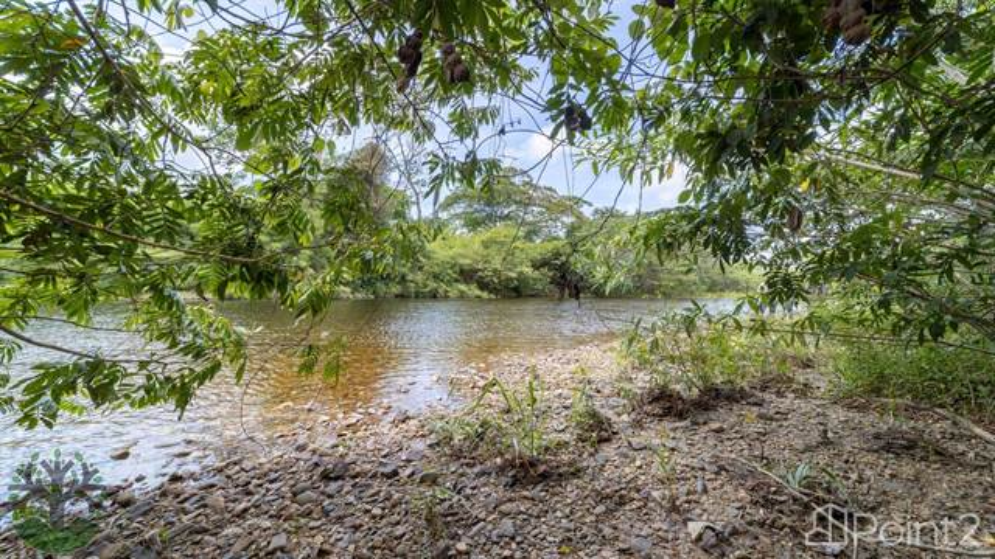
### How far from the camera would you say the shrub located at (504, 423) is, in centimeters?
440.3

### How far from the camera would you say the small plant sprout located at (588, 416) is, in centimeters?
437.4

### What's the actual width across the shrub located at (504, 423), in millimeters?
972

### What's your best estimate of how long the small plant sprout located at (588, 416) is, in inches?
21.5

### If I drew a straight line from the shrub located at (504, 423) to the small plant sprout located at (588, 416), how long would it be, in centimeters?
75.8

